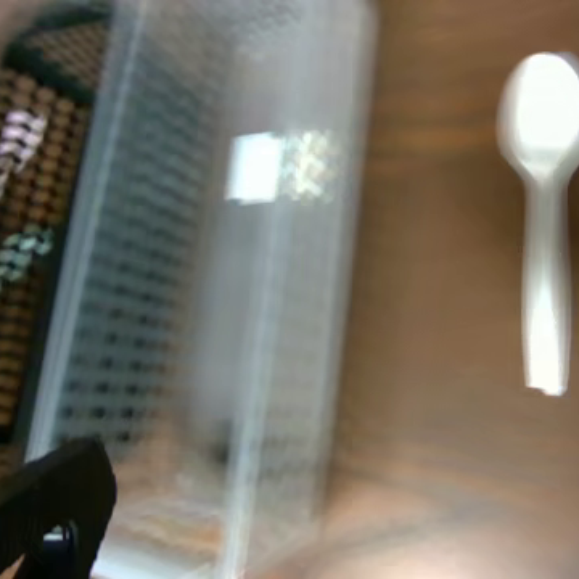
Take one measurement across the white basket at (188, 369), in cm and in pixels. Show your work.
Physical size ~ 15.3 cm
Edge pixels: (63, 268), (344, 301)
Size in the image = sqrt((344 - 63)**2 + (301 - 268)**2) = 283 px
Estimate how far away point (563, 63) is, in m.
0.27
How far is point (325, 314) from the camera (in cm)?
29.7
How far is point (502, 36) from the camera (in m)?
0.29
